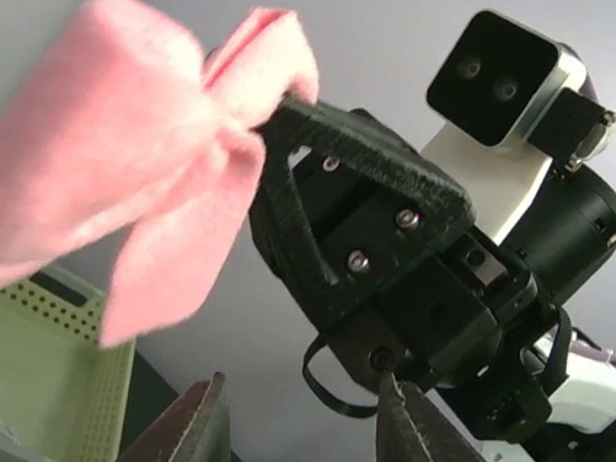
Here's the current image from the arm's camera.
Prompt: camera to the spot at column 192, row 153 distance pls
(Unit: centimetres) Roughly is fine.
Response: ~11 centimetres

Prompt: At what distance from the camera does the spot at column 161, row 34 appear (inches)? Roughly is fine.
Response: ~4 inches

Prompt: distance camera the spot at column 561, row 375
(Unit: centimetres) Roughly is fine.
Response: ~32 centimetres

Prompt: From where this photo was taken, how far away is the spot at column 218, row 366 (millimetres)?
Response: ~865 millimetres

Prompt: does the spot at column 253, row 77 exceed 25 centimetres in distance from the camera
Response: no

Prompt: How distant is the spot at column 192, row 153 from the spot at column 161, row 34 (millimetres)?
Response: ~25 millimetres

